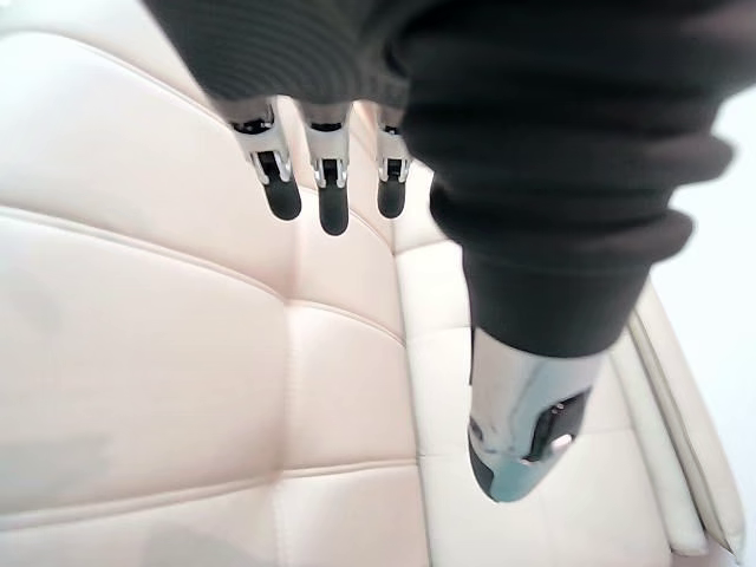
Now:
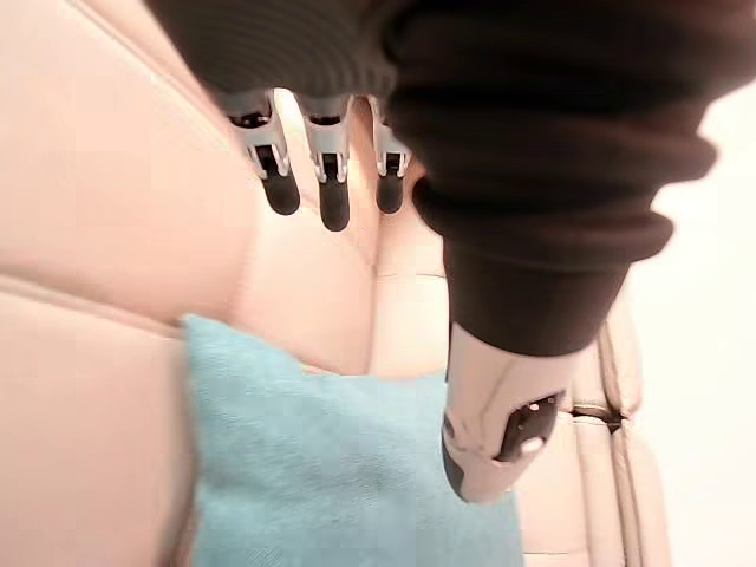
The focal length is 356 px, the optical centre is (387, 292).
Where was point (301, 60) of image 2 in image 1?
on the gripper
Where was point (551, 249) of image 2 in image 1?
on the gripper
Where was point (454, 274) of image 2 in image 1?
on the gripper
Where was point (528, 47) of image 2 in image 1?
on the gripper
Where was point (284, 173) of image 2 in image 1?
on the gripper
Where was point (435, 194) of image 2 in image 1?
on the gripper
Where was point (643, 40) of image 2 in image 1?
on the gripper
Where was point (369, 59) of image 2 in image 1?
on the gripper
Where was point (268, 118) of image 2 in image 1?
on the gripper
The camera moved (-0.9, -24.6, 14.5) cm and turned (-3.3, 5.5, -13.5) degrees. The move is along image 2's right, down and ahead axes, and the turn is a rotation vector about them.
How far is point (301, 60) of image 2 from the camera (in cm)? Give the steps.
In image 1: it moves with the camera, so can't triangulate
Estimated depth ≈ 6.7 cm
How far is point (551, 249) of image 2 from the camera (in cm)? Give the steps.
In image 1: it moves with the camera, so can't triangulate
Estimated depth ≈ 6.5 cm
